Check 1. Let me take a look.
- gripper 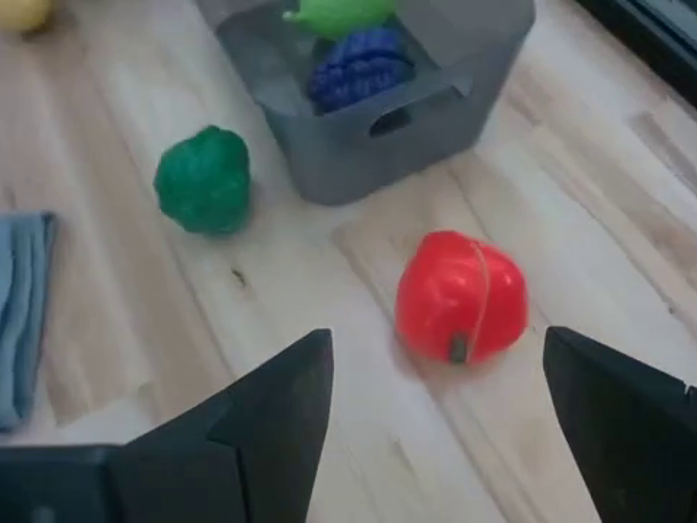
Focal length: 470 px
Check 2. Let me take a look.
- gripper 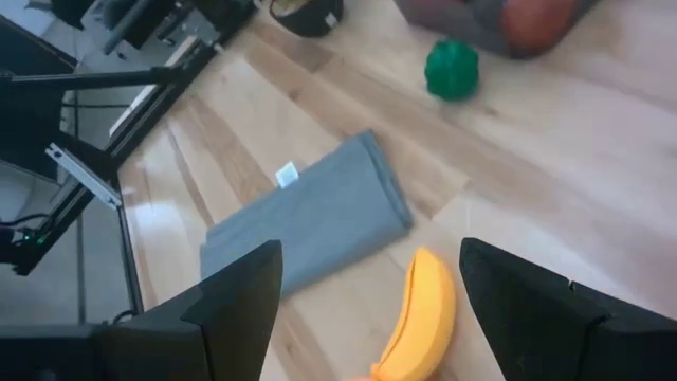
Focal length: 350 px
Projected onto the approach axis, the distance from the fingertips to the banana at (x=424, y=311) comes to 8 centimeters.
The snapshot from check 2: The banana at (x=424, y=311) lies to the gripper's right.
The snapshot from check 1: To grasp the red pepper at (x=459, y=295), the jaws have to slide right.
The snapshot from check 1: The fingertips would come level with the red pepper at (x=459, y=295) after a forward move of 8 centimeters.
